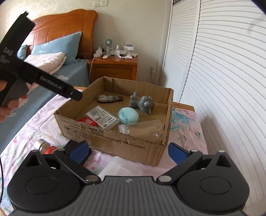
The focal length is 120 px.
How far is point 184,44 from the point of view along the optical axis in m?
0.743

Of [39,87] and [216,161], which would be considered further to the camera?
[39,87]

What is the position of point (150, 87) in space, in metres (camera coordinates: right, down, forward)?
(0.071, -0.090, 0.405)

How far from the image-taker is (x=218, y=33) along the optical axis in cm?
33.0

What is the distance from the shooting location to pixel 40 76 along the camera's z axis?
11.9 cm

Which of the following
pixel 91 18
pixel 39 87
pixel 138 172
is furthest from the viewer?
pixel 91 18

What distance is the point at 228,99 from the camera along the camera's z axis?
0.332 meters

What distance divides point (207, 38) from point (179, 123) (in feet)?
1.502

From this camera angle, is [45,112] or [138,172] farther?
[45,112]

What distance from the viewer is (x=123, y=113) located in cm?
32.0

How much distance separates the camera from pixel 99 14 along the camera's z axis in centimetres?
106.5

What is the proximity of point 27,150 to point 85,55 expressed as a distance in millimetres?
1222

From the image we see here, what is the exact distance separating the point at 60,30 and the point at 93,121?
57.14 inches

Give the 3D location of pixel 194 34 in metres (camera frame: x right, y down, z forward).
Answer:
(0.386, -0.466, 0.534)

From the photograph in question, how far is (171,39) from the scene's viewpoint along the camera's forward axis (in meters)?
1.089

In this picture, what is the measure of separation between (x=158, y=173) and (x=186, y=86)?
636 millimetres

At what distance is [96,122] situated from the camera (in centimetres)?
31.0
